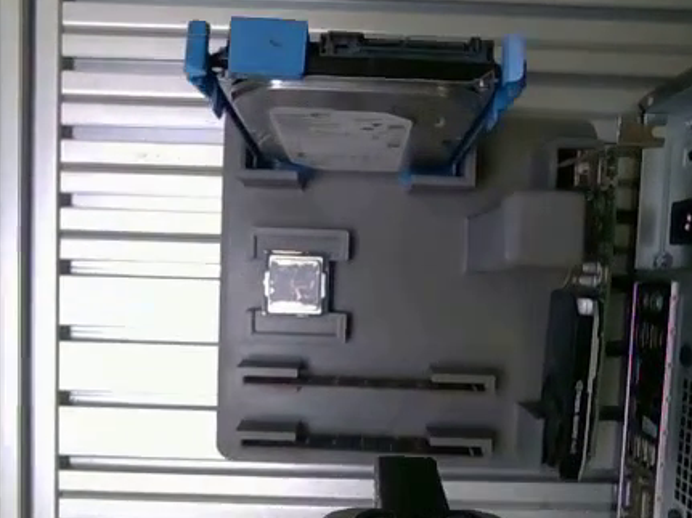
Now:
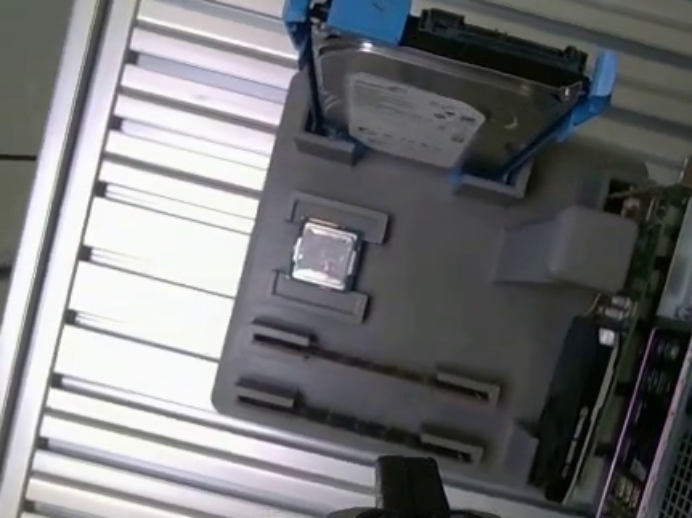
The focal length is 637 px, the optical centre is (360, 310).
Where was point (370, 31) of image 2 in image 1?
[271, 69]
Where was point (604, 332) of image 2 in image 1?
[582, 302]
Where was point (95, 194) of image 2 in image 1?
[61, 273]
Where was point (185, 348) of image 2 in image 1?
[182, 403]
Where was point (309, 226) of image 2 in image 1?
[273, 259]
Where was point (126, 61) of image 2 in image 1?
[61, 137]
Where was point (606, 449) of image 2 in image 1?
[614, 412]
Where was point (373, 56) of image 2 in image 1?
[284, 91]
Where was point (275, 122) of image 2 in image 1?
[220, 164]
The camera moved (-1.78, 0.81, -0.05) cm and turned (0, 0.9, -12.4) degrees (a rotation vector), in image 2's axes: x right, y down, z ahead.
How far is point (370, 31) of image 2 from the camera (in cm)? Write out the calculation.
Match in image 1: (271, 69)
Lens distortion: small
With the camera's turn undone = (271, 69) rotated by (0, -0.9, 12.4) degrees = (315, 54)
Parallax in x = 315 - 370 = -55 px
Pixels from centre = 315 - 360 = -45 px
Depth = (focal length * move right - pixels from centre * move ahead) / parallax = (637 * (-1.78) - (-45) * (-0.05)) / (-55) = (-1133.86 - 2.25) / (-55) = -1136.11 / (-55) = 20.7 cm
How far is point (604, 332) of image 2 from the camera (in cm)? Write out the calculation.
Match in image 1: (582, 302)
Lens distortion: small
With the camera's turn undone = (582, 302) rotated by (0, -0.9, 12.4) degrees = (567, 349)
Parallax in x = 567 - 604 = -37 px
Pixels from centre = 567 - 360 = 207 px
Depth = (focal length * move right - pixels from centre * move ahead) / parallax = (637 * (-1.78) - 207 * (-0.05)) / (-37) = (-1133.86 - (-10.35)) / (-37) = -1123.51 / (-37) = 30.4 cm
